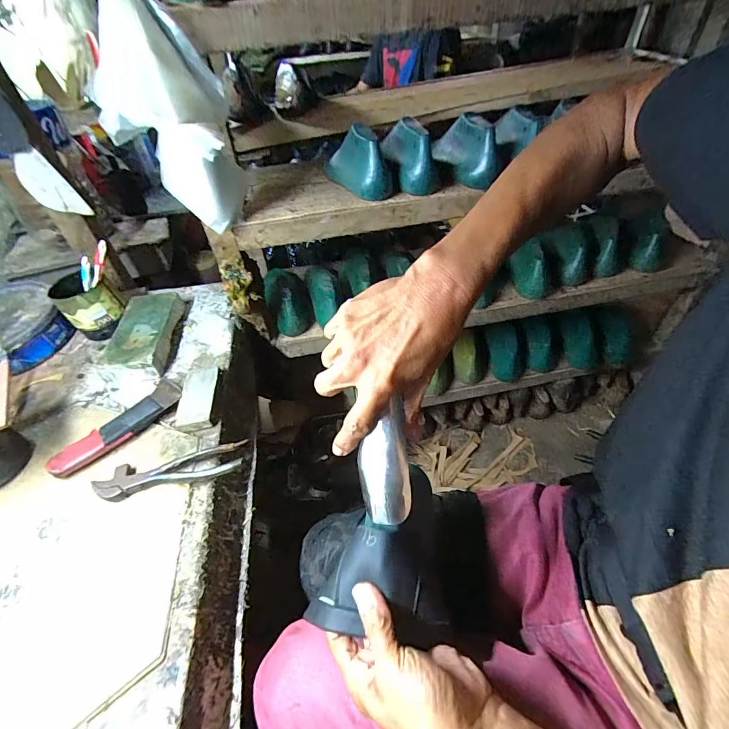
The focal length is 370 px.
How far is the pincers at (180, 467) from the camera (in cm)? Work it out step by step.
Edges: (91, 483), (250, 443)
Actual size ~ 20.6 cm
Apparent size = sqrt((250 - 91)**2 + (483 - 443)**2) = 164 px
Distance = focal length * actual size / apparent size = 370 * 20.6 / 164 = 46.5 cm
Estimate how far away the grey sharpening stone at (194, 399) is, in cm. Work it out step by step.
Edges: (200, 368), (193, 432)
Actual size ~ 9.5 cm
Apparent size = sqrt((200 - 193)**2 + (432 - 368)**2) = 64 px
Distance = focal length * actual size / apparent size = 370 * 9.5 / 64 = 54.9 cm
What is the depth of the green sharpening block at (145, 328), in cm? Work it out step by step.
Edges: (159, 291), (133, 368)
Actual size ~ 14.1 cm
Apparent size = sqrt((159 - 133)**2 + (368 - 291)**2) = 81 px
Distance = focal length * actual size / apparent size = 370 * 14.1 / 81 = 64.4 cm
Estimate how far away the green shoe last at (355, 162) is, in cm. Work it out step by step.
Edges: (332, 155), (392, 194)
Actual size ~ 12.5 cm
Apparent size = sqrt((392 - 332)**2 + (194 - 155)**2) = 72 px
Distance = focal length * actual size / apparent size = 370 * 12.5 / 72 = 64.2 cm
